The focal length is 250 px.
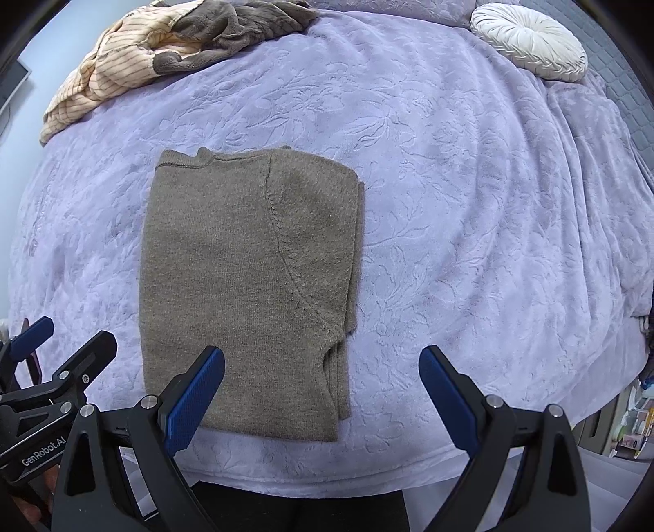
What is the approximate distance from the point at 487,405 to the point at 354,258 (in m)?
0.180

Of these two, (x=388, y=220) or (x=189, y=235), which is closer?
(x=189, y=235)

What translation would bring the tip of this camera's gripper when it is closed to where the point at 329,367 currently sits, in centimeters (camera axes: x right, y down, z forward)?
(0.6, 3.7, 7.5)

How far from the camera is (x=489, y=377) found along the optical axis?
0.670ft

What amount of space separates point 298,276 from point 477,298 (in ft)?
0.610

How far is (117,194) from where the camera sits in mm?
270

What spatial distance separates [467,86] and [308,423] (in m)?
0.528

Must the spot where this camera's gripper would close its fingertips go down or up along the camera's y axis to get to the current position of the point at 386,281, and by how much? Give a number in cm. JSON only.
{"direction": "up", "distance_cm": 3.5}

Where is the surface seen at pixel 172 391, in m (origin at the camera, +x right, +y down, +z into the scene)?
(-0.053, 0.040, 0.073)

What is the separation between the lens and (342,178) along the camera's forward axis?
22.9 cm

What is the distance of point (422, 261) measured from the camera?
24.7cm

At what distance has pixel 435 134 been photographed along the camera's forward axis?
0.908 ft

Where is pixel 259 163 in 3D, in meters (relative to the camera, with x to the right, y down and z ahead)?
(-0.063, -0.118, 0.233)

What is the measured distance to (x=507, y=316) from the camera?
221 millimetres

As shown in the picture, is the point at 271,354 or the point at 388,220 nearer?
the point at 271,354

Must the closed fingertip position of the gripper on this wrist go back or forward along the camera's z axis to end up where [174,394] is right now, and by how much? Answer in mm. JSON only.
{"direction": "back", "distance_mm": 58}

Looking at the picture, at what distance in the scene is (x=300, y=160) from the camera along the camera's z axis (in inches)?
9.03

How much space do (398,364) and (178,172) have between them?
309mm

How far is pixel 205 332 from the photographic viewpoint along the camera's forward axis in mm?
200

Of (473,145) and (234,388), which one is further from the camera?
(473,145)

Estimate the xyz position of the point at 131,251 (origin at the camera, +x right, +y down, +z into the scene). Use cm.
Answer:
(-24.5, -3.7, 25.7)

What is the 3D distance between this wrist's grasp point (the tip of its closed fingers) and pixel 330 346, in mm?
67

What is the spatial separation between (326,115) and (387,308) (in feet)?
0.824

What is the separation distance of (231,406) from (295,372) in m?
0.067

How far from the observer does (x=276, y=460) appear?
0.198 meters
